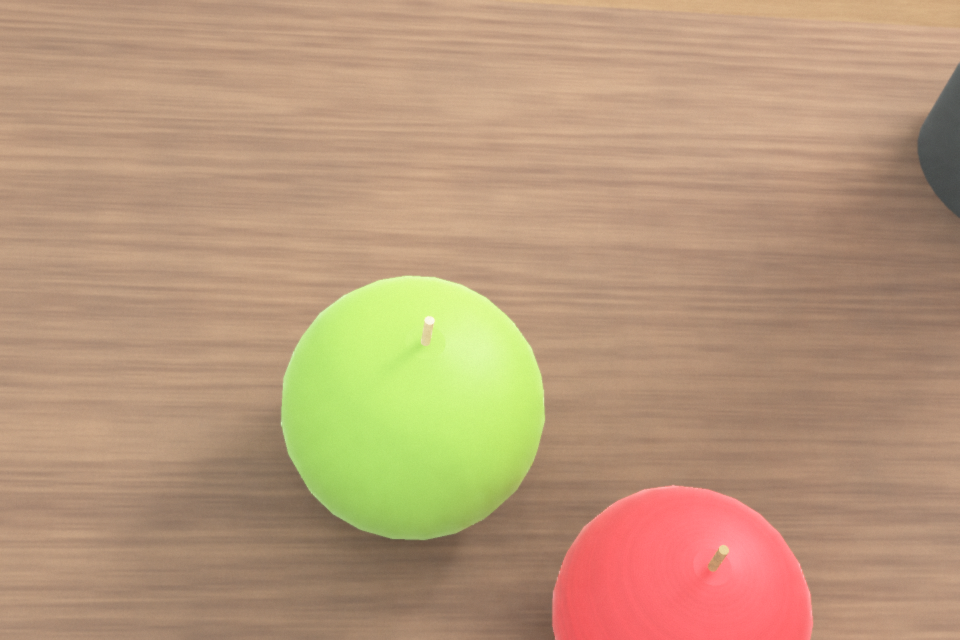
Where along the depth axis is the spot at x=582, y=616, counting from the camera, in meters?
0.348
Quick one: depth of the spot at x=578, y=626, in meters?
0.349
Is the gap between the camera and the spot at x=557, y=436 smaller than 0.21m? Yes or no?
No
